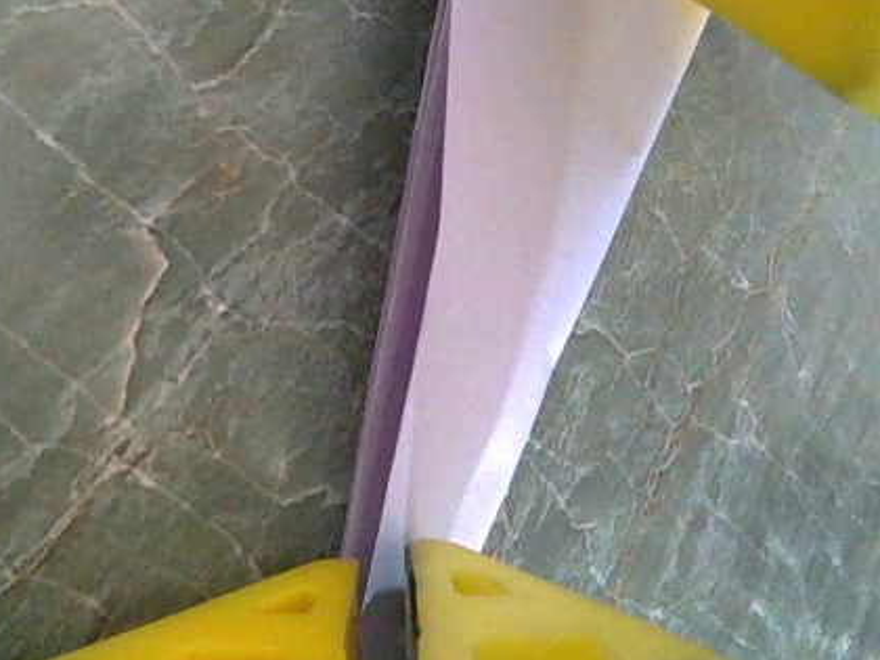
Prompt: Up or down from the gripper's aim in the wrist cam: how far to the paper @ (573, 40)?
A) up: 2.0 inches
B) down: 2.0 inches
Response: A) up: 2.0 inches

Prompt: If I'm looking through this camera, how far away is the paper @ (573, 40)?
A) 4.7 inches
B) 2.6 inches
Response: A) 4.7 inches

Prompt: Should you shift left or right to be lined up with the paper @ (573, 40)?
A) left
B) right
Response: B) right

